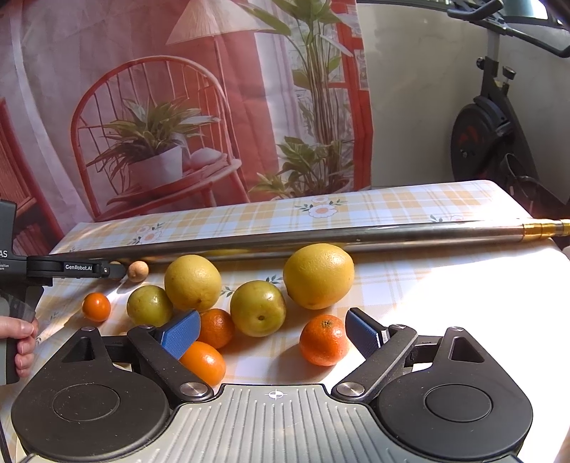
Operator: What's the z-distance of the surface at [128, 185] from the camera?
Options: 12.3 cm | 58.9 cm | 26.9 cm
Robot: 58.9 cm
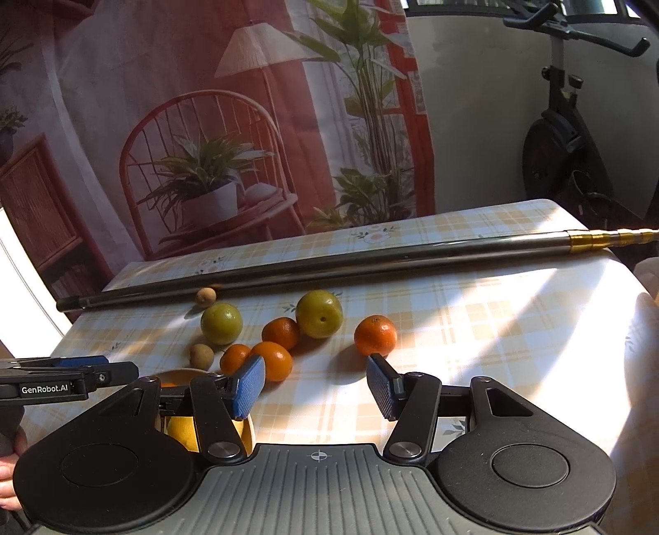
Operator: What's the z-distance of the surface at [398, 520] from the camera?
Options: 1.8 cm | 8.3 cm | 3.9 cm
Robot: 3.9 cm
